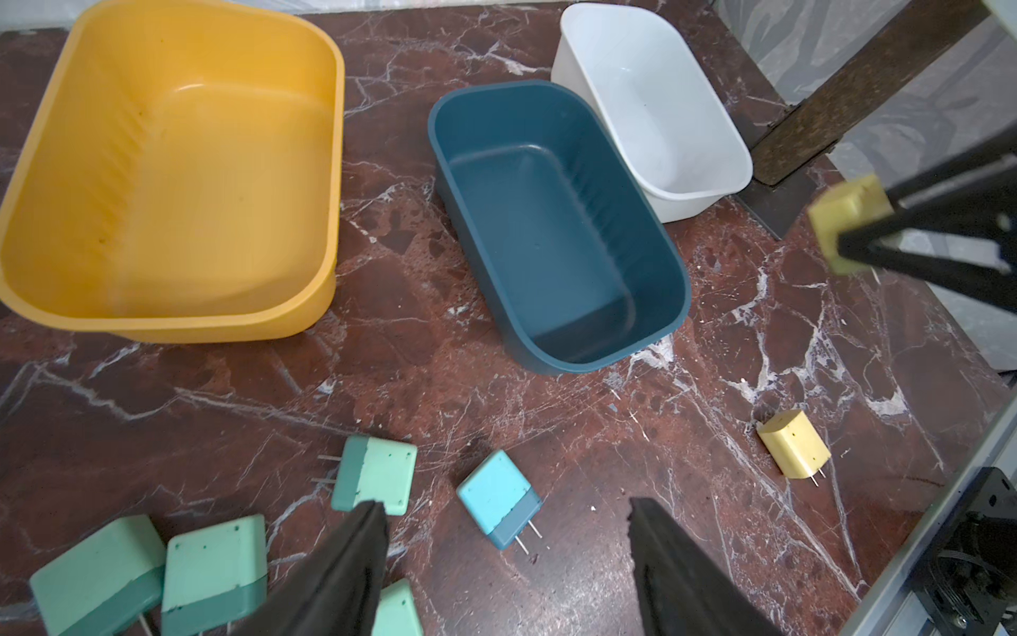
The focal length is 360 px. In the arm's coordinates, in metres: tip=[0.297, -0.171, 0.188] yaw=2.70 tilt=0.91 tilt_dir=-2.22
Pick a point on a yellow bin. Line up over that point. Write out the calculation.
Yellow bin: at (171, 206)
Where the gripper would land: (442, 497)
Offset right in the image ≈ -0.216 m
Offset up in the image ≈ 0.188 m
Image right, in the arm's axes = (cos(yaw), sin(yaw)) = (cos(2.70), sin(2.70)) = (-0.904, 0.427)
Image up, in the arm's axes = (-sin(yaw), cos(yaw)) = (-0.427, -0.904)
Move = offset right * image right + offset up * image up = -0.216 * (-0.904, 0.427) + 0.188 * (-0.427, -0.904) = (0.115, -0.262) m
Target = tip + move = (0.297, -0.171) + (0.115, -0.262) = (0.412, -0.433) m
Length of the move = sqrt(0.115^2 + (-0.262)^2) = 0.286 m
Lined up already (within 0.02 m)? 0.286 >= 0.02, so no
